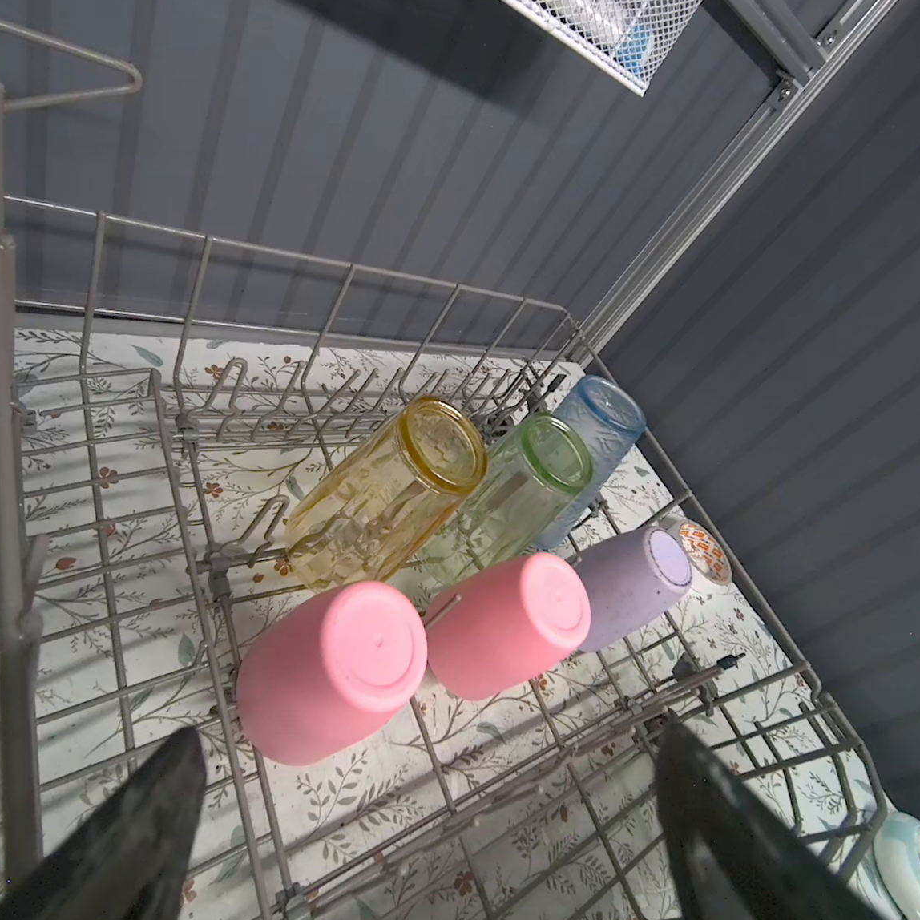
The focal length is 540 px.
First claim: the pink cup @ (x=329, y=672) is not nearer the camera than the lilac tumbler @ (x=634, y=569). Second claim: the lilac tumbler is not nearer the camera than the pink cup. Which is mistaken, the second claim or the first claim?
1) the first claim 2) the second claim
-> 1)
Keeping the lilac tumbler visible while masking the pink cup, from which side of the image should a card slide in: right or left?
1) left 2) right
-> 1)
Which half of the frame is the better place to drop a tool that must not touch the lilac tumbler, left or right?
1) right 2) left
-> 2)
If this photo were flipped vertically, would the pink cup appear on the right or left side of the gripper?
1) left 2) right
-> 1)
